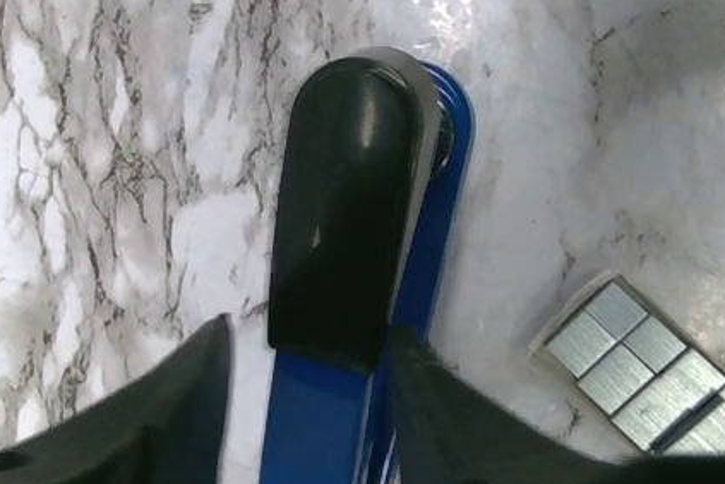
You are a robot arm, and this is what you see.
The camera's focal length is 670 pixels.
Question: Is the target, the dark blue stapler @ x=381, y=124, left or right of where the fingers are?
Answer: Pretty sure it's right.

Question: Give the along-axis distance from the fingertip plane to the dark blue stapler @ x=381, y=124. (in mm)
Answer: 19 mm ahead.

